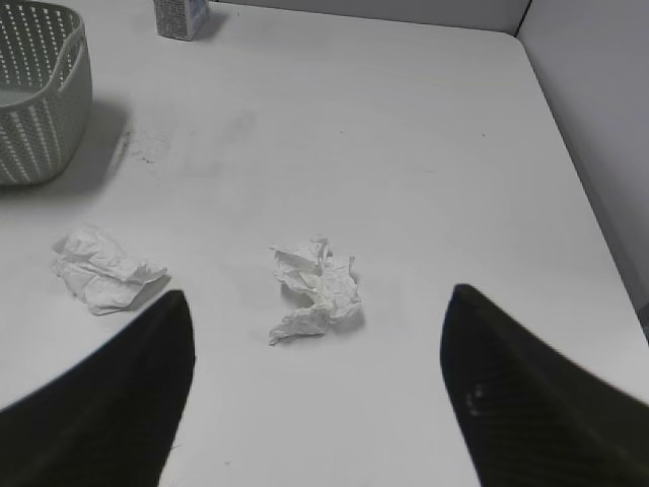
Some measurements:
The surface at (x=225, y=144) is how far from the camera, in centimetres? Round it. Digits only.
49

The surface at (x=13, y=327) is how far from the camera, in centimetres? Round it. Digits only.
35

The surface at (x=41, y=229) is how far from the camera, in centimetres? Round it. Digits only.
40

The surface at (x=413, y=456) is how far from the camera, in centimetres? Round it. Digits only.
31

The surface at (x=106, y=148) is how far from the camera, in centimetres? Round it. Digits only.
47

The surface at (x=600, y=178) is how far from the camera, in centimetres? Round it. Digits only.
52

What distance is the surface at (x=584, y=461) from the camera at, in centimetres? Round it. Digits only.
6

